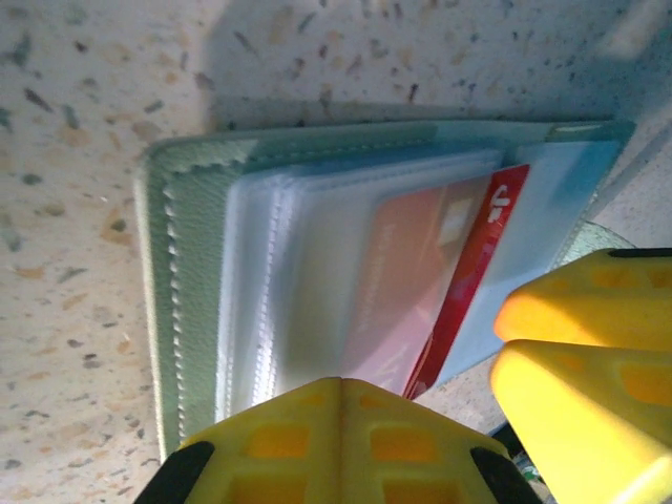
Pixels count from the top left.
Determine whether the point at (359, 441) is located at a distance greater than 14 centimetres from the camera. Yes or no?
no

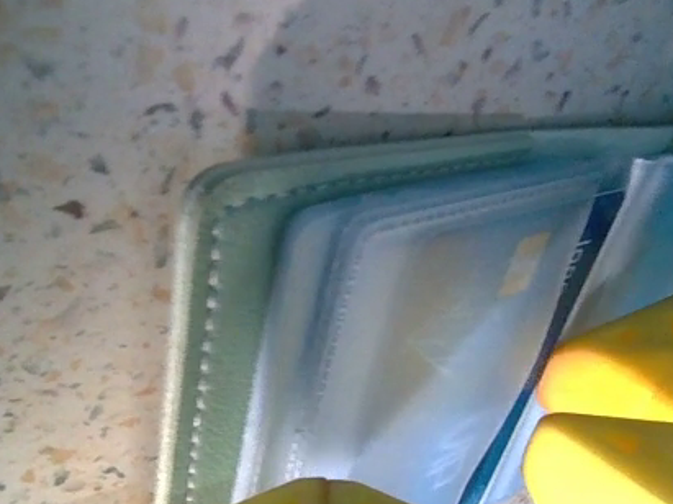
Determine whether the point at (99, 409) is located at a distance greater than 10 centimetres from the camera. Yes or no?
no

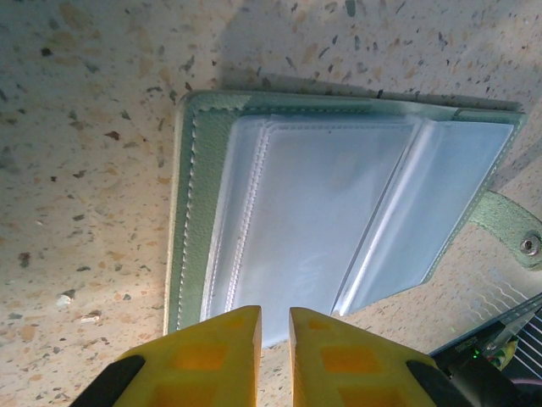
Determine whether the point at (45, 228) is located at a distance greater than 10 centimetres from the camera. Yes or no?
no

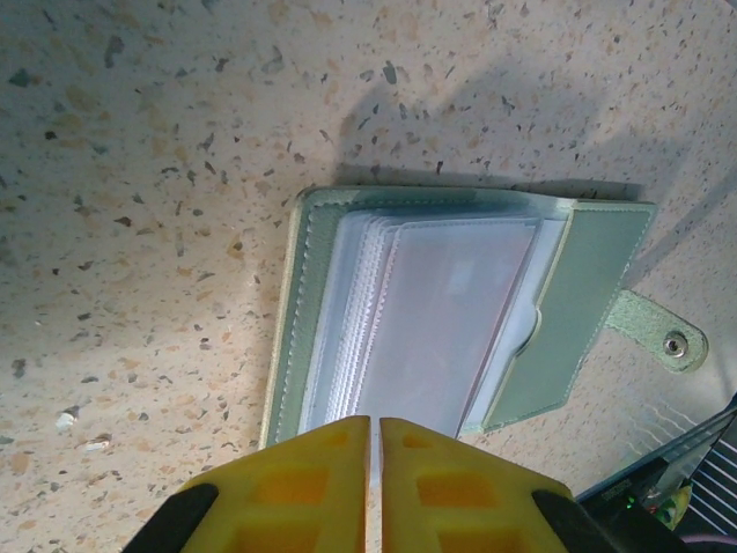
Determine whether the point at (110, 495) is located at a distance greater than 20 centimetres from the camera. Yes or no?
no

